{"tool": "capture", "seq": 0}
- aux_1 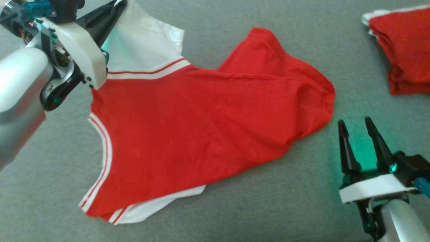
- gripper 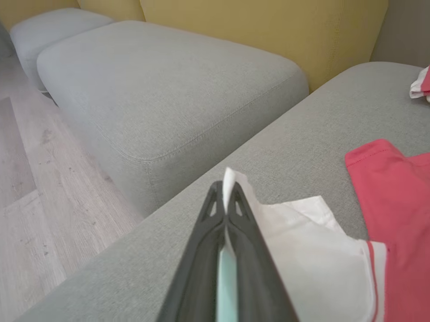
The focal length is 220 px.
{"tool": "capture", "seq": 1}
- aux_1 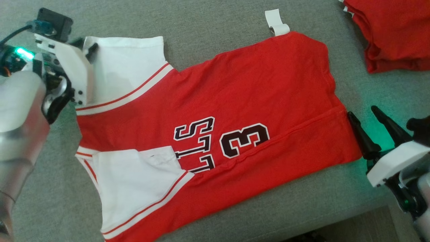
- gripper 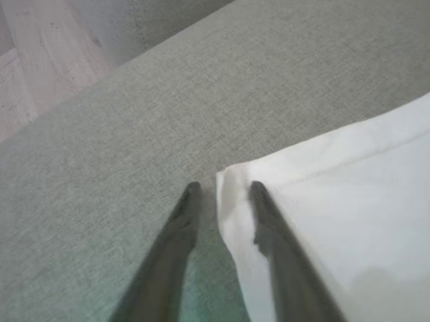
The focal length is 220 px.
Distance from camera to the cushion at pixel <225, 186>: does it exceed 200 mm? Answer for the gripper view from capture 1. No
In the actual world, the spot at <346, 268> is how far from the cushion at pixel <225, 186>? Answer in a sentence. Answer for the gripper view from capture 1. It's about 63 mm.
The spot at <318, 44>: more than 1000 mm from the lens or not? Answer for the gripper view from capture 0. No
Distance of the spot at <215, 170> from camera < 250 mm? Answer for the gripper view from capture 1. Yes
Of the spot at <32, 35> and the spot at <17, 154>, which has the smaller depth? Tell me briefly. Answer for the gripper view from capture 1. The spot at <17, 154>, it seems.
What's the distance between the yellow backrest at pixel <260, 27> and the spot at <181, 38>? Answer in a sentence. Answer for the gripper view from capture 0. That's roughly 272 mm.
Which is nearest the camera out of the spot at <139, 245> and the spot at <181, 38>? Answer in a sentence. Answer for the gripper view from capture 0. The closer one is the spot at <139, 245>.
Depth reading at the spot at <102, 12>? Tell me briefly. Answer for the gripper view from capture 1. Around 288 mm.
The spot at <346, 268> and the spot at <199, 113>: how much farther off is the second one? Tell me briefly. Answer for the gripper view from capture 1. Estimated 36 mm.
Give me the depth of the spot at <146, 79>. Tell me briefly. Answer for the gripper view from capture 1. 147 mm from the camera.
